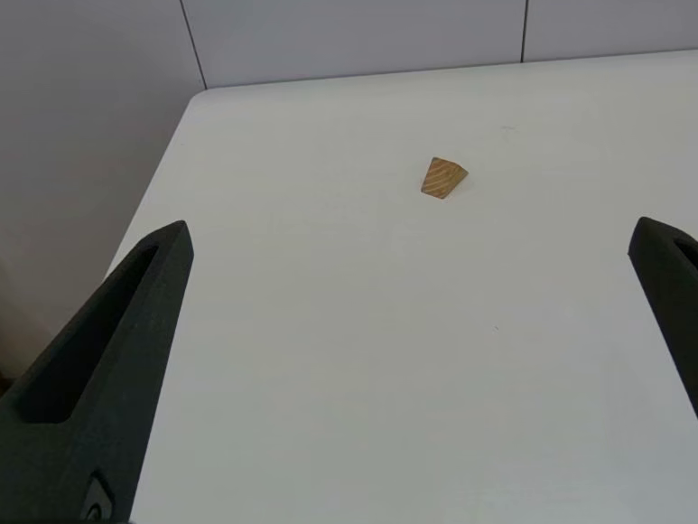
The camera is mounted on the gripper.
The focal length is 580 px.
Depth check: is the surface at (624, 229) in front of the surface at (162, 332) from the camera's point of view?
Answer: no
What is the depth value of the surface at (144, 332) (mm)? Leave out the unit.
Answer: 94
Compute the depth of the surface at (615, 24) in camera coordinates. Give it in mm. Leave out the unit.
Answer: 667
